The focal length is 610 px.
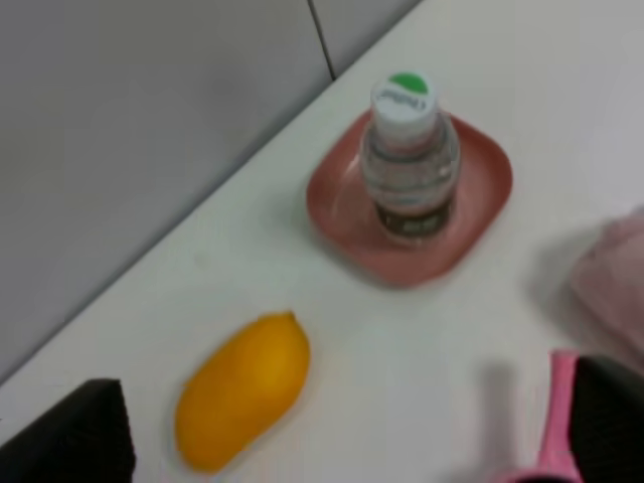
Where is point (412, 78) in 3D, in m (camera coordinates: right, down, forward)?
(0.052, -0.092, 0.354)

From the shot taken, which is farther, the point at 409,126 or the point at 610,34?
the point at 610,34

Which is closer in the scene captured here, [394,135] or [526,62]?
[394,135]

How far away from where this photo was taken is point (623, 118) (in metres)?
0.446

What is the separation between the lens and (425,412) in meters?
0.405

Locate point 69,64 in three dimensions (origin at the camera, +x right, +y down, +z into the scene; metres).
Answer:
(-0.151, -0.104, 0.371)

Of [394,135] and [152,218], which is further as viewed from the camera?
[152,218]

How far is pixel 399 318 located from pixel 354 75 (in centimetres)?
20.7

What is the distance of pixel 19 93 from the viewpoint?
1.182 feet

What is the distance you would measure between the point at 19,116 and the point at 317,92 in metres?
0.247

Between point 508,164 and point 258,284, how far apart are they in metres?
0.203

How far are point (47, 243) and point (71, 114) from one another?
0.328ft

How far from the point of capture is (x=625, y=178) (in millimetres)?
430

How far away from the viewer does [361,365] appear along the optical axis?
0.422 metres

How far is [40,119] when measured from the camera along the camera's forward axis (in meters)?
0.379

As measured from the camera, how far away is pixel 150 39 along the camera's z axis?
1.310ft

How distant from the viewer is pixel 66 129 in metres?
0.396

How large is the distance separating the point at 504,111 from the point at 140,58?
0.266 metres

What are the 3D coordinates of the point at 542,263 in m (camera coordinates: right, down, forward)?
(0.152, 0.017, 0.421)

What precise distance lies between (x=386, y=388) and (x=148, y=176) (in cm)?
23.4

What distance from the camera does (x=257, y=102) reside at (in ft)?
1.623
